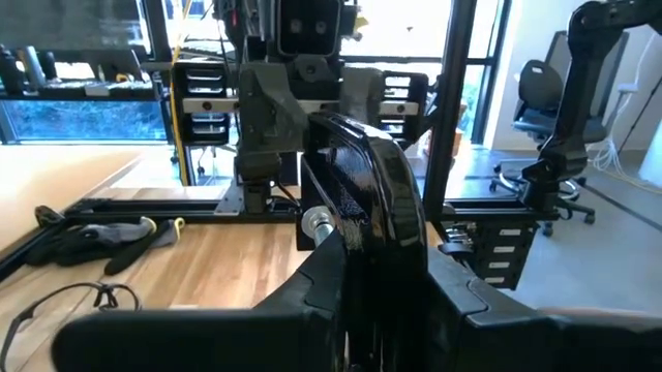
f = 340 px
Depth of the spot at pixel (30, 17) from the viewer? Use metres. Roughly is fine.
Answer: About 2.40 metres from the camera.
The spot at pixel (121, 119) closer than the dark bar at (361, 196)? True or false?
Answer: false
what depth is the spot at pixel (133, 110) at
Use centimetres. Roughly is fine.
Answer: Depth: 307 centimetres.
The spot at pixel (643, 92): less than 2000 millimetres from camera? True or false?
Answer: false
